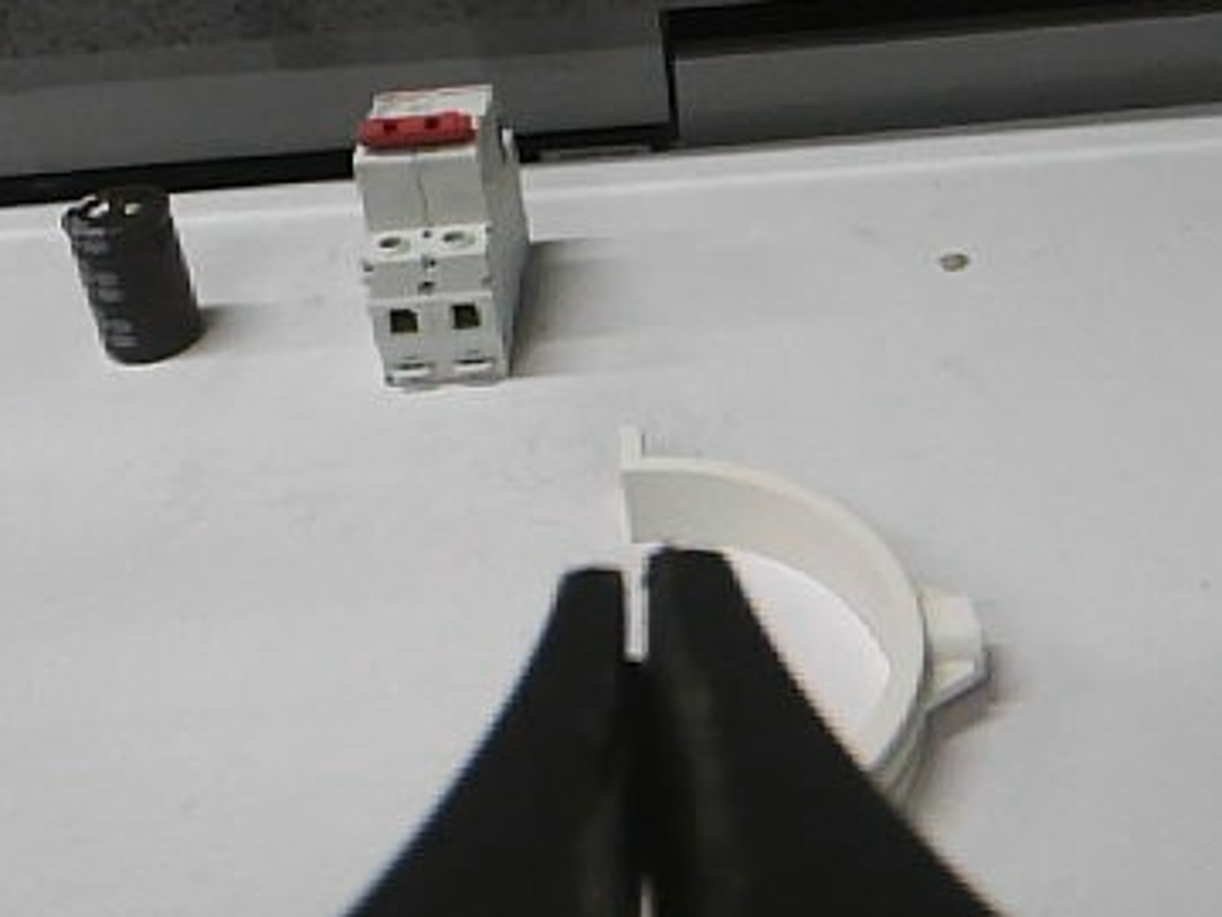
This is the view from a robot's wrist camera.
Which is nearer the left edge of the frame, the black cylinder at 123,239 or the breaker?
the black cylinder

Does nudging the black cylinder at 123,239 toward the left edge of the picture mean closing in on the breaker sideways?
no

